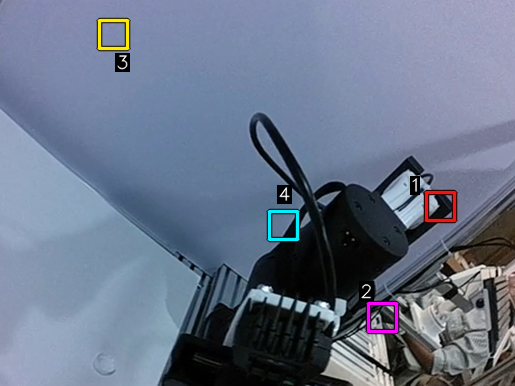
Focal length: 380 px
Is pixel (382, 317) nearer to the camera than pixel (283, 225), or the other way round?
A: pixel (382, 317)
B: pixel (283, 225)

B: pixel (283, 225)

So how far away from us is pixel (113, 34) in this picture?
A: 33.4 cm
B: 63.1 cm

B: 63.1 cm

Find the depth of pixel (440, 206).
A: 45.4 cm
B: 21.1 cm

A: 45.4 cm

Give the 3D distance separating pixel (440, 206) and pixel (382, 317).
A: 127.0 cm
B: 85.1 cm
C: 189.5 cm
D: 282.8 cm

B: 85.1 cm

